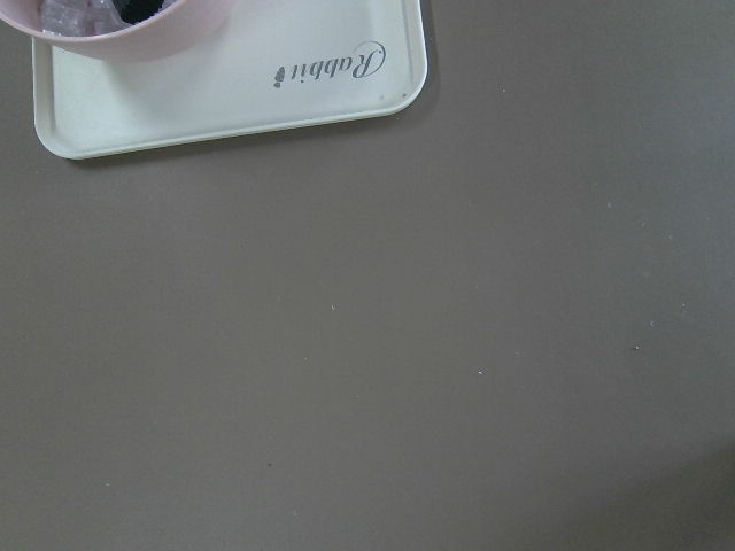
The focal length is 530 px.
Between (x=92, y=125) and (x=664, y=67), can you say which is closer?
(x=664, y=67)

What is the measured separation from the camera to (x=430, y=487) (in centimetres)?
37.2

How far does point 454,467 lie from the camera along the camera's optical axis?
371 millimetres

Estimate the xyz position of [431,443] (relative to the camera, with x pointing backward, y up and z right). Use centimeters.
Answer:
(-37.4, -11.6, 4.4)

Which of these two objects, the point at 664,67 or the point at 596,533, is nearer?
the point at 596,533

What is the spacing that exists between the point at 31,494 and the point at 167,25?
1.152ft

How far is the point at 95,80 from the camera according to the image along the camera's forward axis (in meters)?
0.42

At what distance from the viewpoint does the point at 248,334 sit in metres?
0.39

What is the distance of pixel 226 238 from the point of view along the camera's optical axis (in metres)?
0.40

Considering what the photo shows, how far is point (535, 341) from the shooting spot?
37.4cm

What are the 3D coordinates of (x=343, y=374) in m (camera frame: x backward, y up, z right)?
(-0.385, -0.069, -0.017)

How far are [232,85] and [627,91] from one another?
29.2 cm

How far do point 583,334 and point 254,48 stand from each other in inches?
12.70

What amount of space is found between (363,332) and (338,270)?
49mm

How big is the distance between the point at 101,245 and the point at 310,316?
6.82 inches

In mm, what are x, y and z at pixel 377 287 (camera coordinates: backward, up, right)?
(-388, -6, 7)

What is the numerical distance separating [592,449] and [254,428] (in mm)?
236

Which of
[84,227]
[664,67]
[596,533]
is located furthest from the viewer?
[84,227]

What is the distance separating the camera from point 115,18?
35.8 cm

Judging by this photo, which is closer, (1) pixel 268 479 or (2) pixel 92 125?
(1) pixel 268 479

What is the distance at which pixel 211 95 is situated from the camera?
40.9 cm

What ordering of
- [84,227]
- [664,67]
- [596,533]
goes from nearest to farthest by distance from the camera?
1. [596,533]
2. [664,67]
3. [84,227]

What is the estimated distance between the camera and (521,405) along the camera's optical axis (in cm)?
37.1
